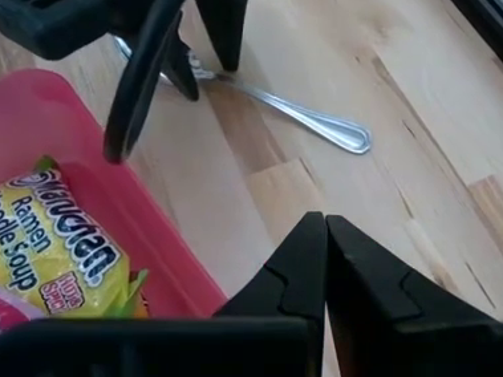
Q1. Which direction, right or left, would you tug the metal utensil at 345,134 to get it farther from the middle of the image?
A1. Right.

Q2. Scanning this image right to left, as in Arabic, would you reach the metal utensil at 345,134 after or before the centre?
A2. Before.

